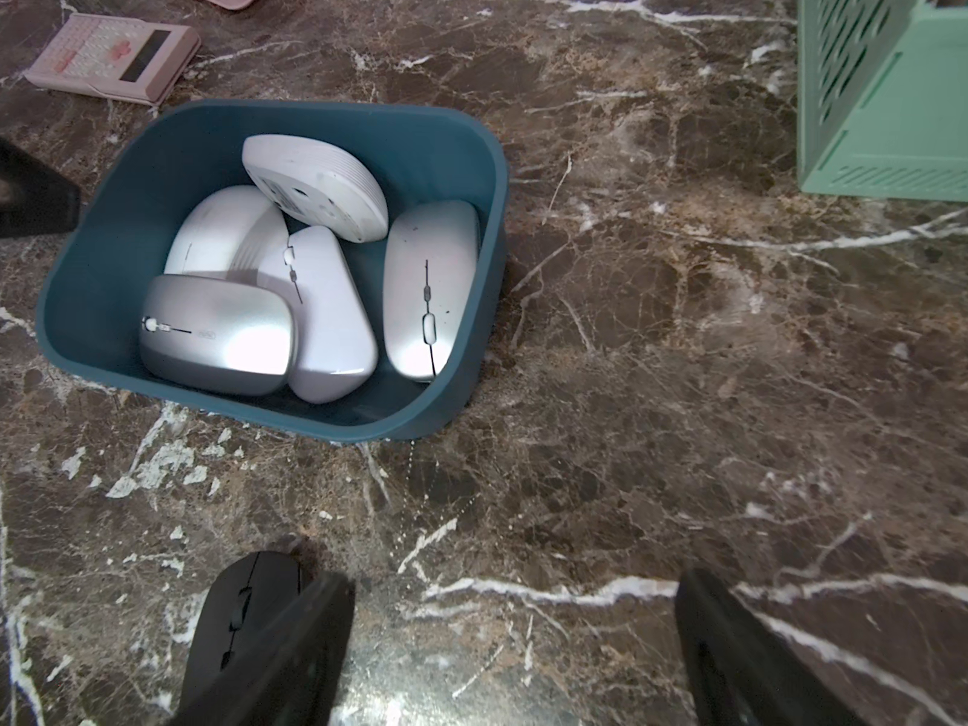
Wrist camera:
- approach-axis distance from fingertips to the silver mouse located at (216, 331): 0.137 m.
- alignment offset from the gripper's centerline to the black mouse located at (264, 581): Left by 0.121 m / down by 0.090 m.
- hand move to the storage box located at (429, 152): Left by 0.047 m / up by 0.085 m / forward by 0.195 m.
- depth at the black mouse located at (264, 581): 0.200 m.
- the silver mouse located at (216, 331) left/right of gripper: Left.
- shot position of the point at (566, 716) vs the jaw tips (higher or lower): Lower.
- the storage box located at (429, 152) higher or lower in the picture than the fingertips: Higher.
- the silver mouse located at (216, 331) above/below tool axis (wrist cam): Up by 0.006 m.
